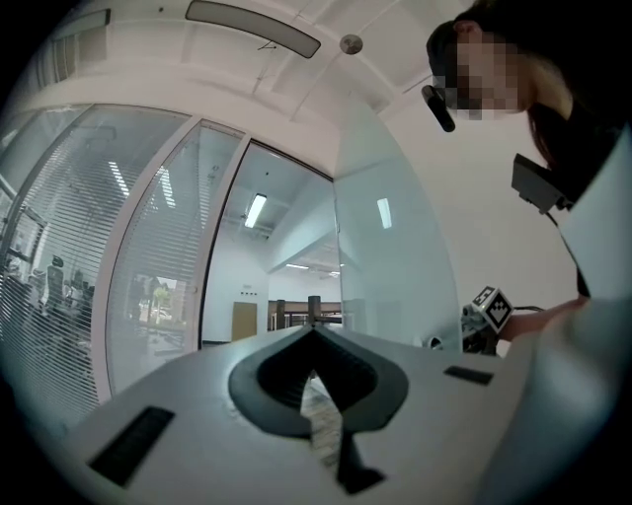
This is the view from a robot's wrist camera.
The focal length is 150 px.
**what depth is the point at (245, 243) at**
It's about 422.3 centimetres away.

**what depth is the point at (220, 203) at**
It's about 71.7 centimetres away.

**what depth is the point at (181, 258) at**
It's about 54.8 centimetres away.

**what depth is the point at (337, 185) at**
It's about 138.7 centimetres away.

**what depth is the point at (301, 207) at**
It's about 309.2 centimetres away.

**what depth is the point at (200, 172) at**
It's about 69.0 centimetres away.

